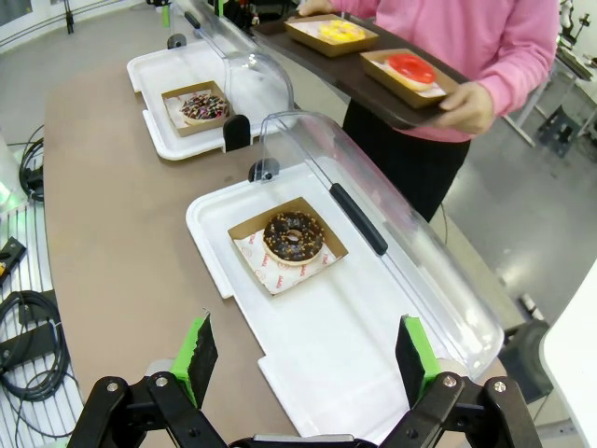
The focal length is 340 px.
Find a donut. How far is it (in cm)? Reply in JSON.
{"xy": [293, 235], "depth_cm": 52.3}
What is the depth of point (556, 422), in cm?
59.8
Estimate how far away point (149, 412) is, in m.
0.085
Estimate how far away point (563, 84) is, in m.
3.866
